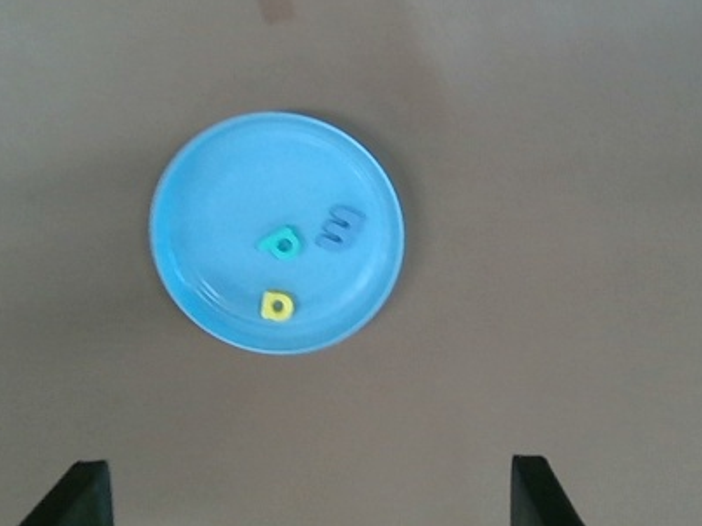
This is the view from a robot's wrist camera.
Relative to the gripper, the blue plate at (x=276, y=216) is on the left.
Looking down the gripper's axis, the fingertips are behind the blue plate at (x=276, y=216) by 38.4 centimetres.
